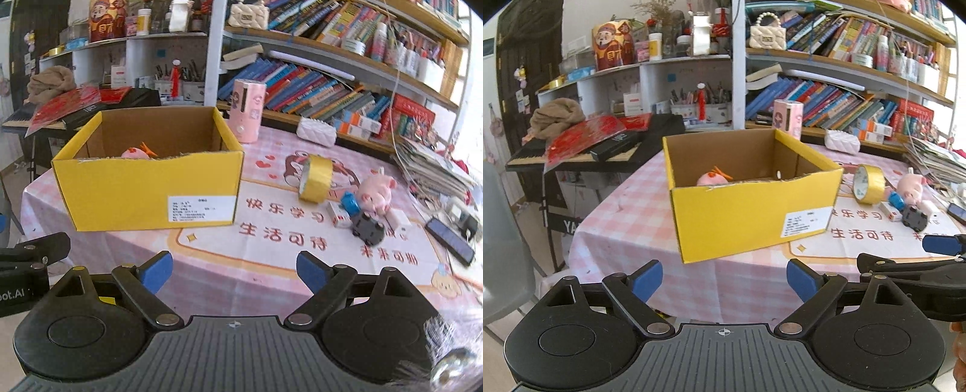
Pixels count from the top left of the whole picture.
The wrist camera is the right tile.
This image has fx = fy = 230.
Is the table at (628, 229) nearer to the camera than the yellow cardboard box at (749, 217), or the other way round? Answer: Closer: the yellow cardboard box
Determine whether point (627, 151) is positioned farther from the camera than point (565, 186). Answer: nope
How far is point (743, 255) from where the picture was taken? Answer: Roughly 31.0 cm from the viewpoint.
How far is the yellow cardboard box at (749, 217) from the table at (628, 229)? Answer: Roughly 20.9 cm in a straight line.
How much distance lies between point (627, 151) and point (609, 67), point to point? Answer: My estimate is 49.3 cm.
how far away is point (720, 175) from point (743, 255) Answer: Close to 16.4 cm.
